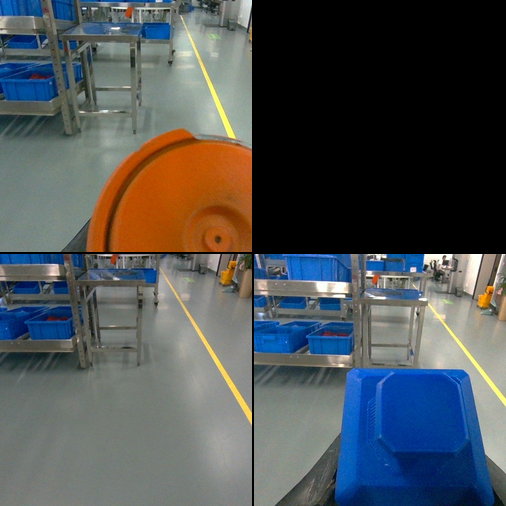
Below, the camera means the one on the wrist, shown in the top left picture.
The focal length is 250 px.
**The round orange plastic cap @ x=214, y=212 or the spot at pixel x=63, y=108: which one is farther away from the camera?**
spot at pixel x=63, y=108

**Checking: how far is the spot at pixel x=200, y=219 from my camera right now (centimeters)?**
7.8

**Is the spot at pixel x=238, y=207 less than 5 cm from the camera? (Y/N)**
N.

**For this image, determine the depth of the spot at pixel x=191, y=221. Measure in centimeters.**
7.8

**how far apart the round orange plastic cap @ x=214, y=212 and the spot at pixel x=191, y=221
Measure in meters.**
0.008

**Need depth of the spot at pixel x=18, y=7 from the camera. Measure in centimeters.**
159.6

